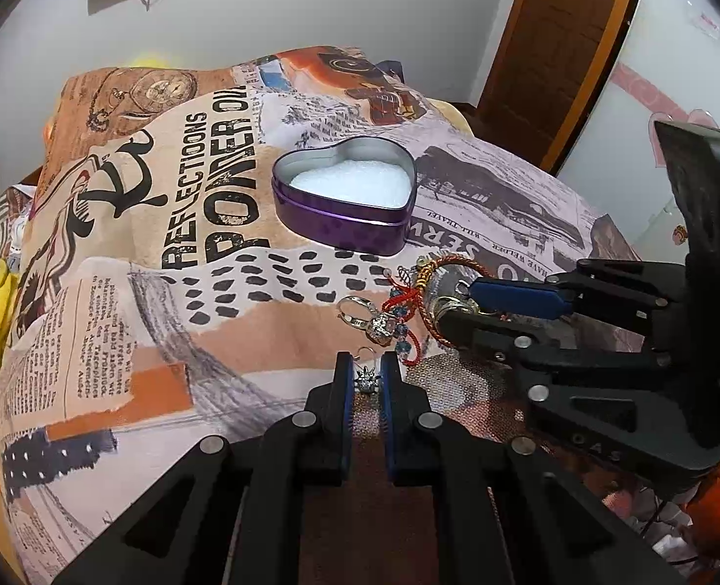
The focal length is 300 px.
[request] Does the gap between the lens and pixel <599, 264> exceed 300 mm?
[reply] no
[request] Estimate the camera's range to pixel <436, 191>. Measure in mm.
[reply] about 233 mm
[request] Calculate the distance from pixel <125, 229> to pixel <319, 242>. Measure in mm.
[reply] about 134 mm
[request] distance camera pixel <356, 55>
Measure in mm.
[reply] about 588 mm
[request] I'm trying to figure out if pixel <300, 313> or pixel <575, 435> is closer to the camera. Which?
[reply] pixel <575, 435>
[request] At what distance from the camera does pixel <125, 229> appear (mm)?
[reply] about 151 mm
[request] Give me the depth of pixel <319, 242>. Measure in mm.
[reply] about 189 mm
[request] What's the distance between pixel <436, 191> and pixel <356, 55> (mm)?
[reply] about 629 mm
